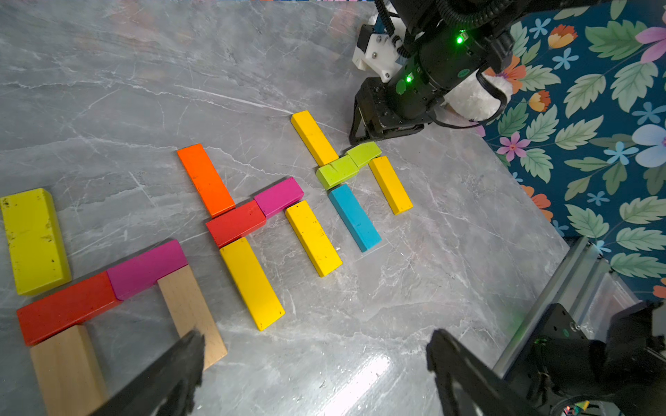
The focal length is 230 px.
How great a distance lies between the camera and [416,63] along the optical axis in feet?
0.82

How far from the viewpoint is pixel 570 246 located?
0.49m

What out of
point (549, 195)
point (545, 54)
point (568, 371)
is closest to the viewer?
point (568, 371)

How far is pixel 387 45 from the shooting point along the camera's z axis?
0.30 meters

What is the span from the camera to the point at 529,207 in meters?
0.48

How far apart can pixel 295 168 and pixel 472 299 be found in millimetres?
319

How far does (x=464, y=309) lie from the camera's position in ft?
1.09

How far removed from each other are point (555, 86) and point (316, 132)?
0.51 meters

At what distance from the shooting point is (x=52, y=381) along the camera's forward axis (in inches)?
6.97

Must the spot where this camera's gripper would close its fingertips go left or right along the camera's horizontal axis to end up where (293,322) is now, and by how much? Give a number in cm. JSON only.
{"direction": "left", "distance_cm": 3.1}

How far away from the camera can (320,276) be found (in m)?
0.28

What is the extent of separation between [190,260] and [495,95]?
510mm

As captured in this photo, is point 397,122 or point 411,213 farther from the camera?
point 411,213

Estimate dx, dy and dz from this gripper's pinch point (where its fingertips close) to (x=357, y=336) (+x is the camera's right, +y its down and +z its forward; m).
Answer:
(0.042, 0.089, 0.177)

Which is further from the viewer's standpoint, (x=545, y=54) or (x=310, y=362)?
(x=545, y=54)

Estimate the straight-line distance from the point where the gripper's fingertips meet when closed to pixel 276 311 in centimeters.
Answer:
16.3

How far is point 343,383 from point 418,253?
7.53 inches

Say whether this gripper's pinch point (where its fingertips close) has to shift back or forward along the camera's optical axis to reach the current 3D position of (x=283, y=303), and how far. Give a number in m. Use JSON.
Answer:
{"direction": "forward", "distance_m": 0.166}

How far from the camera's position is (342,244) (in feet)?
1.02

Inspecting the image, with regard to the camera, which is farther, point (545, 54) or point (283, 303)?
point (545, 54)

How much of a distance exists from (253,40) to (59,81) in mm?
274

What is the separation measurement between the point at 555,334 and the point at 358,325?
32.9 centimetres

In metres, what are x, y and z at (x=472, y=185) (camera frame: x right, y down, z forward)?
(0.291, -0.044, 0.449)

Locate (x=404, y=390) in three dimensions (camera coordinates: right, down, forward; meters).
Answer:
(0.095, 0.194, 0.266)

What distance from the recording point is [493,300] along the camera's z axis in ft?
1.17

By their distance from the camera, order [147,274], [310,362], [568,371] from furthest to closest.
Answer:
[568,371] → [310,362] → [147,274]

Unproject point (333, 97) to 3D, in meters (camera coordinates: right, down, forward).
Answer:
(0.021, -0.189, 0.421)
